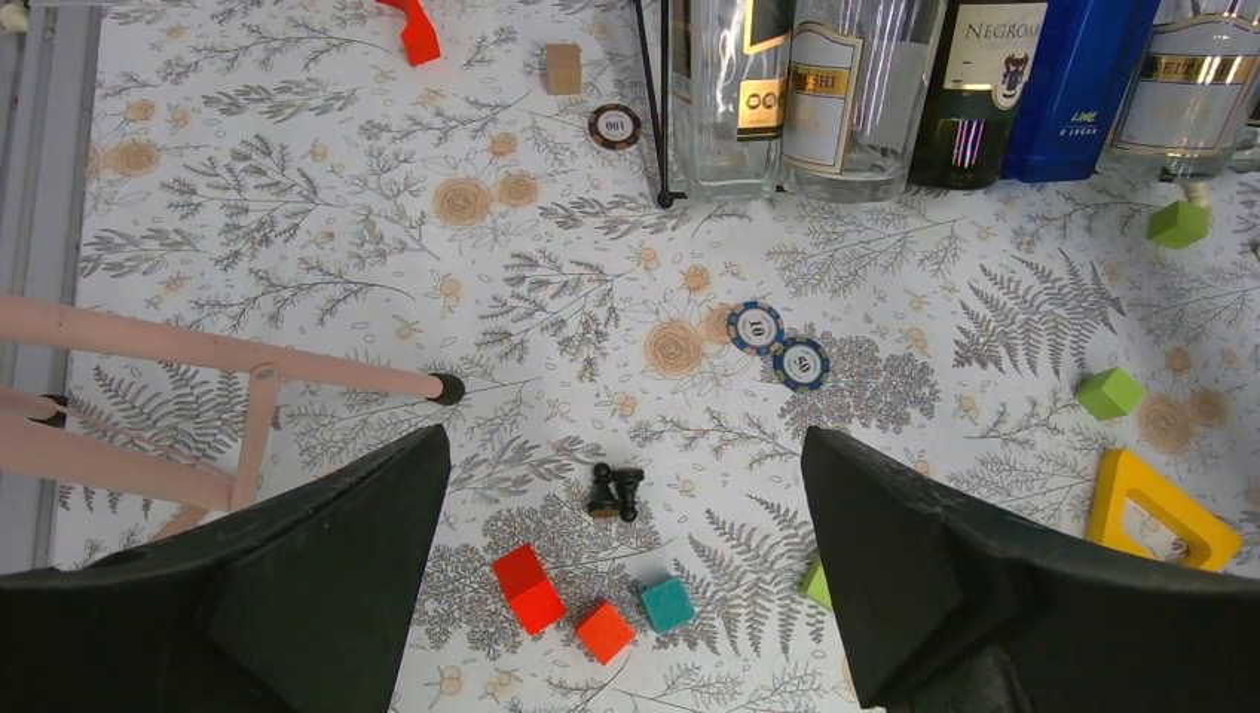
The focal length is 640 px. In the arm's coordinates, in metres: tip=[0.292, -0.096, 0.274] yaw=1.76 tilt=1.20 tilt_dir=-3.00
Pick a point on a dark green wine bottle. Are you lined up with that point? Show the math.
Dark green wine bottle: pixel (990, 33)
Going straight down, the gripper lands at: (577, 528)
Error right in the image ≈ 0.244 m
Error up in the image ≈ 0.294 m
Image right, in the arm's axes = (cos(yaw), sin(yaw)) = (cos(1.76), sin(1.76)) = (-0.188, 0.982)
Image up, in the arm's axes = (-sin(yaw), cos(yaw)) = (-0.982, -0.188)
Move = error right × image right + error up × image up = 0.244 × (-0.188, 0.982) + 0.294 × (-0.982, -0.188) = (-0.335, 0.184) m
Target = tip + move = (0.292, -0.096) + (-0.335, 0.184) = (-0.043, 0.088) m
Length of the move = √((-0.335)² + 0.184²) = 0.382 m
Lined up (within 0.02 m)? 0.382 ≥ 0.02, so no
